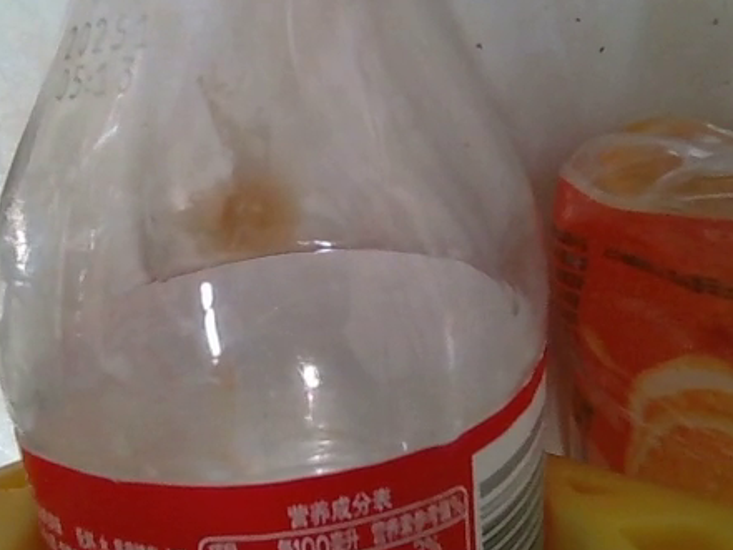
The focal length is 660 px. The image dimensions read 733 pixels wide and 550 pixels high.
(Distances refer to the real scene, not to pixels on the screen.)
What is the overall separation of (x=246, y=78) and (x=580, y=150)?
56 mm

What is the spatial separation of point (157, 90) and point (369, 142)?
0.03 meters

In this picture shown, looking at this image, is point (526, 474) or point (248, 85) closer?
point (526, 474)

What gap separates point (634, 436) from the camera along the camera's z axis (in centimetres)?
8.6

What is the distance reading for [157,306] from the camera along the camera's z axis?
0.06 meters

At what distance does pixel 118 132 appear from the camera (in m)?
0.09

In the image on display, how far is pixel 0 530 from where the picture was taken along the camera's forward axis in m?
0.07

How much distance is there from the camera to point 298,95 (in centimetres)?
9.9

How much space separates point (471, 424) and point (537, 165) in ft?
0.21

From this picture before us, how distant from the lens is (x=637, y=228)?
0.08 metres

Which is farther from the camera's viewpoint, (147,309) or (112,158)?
(112,158)

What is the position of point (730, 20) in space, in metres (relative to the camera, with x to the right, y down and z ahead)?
(0.062, -0.044, 0.115)

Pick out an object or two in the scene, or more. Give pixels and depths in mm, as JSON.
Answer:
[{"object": "orange-patterned bottle", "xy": [695, 313], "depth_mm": 76}, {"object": "red label", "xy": [255, 539], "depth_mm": 58}]

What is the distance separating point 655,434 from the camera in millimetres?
84

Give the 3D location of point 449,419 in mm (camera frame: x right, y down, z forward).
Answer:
(8, 14, 64)

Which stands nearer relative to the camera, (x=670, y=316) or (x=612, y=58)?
(x=670, y=316)

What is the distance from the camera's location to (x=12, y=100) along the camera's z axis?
92 mm

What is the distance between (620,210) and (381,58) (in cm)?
4.3
